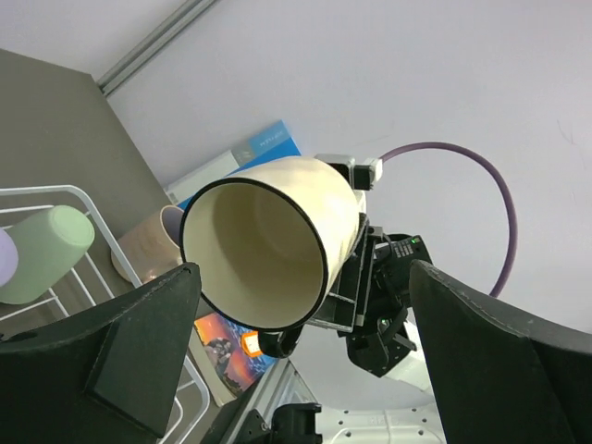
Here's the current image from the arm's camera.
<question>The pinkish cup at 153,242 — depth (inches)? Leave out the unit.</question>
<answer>21.0</answer>
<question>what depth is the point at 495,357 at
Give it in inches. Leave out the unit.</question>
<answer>3.1</answer>
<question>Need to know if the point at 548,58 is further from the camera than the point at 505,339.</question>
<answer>yes</answer>
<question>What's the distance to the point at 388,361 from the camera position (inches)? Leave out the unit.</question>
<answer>15.6</answer>
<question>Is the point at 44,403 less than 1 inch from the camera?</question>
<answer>no</answer>
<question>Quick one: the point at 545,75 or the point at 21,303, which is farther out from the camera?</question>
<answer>point at 545,75</answer>
